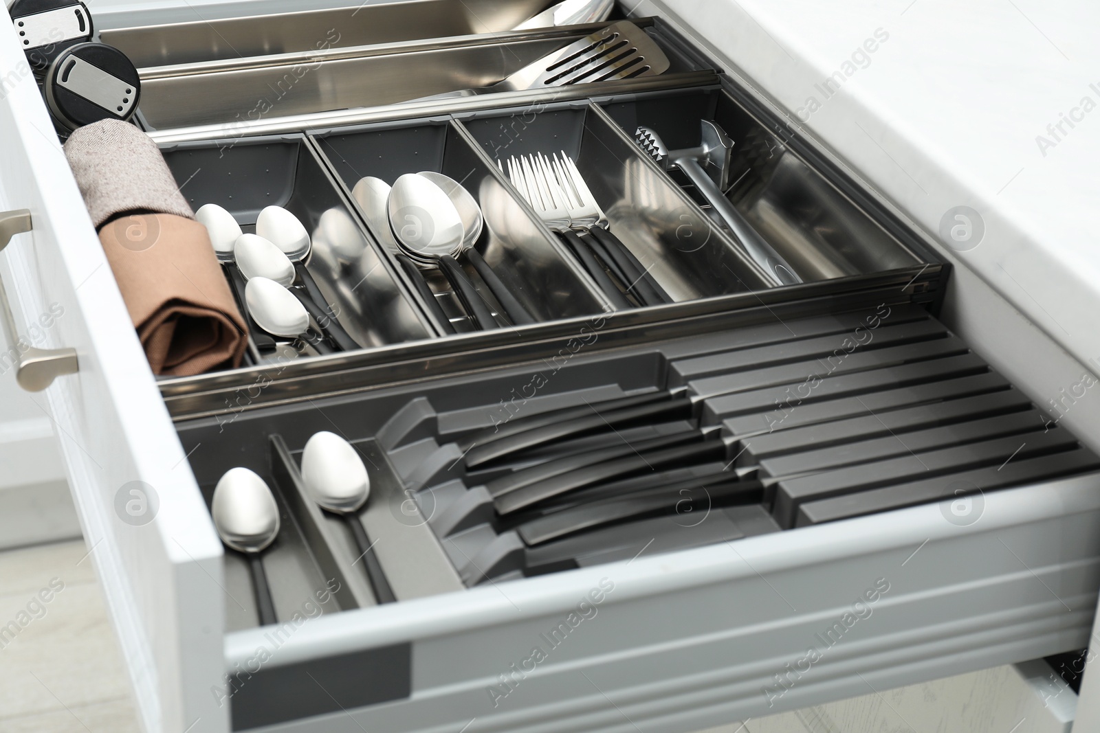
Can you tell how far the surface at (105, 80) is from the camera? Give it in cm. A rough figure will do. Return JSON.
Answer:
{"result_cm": 106}
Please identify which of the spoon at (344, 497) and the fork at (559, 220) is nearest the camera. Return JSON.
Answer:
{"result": "spoon"}
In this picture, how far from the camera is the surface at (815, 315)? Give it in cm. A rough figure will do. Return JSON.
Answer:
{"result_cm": 98}
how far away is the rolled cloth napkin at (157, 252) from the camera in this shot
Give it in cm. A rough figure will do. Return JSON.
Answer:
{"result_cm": 92}
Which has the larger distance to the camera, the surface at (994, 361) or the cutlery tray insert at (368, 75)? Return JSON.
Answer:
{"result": "cutlery tray insert at (368, 75)"}
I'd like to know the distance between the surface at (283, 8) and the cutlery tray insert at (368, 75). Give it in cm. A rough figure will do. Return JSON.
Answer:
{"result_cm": 13}
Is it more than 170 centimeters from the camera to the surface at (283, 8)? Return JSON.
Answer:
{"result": false}
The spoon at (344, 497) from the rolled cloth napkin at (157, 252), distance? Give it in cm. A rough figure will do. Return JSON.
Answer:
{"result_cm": 19}
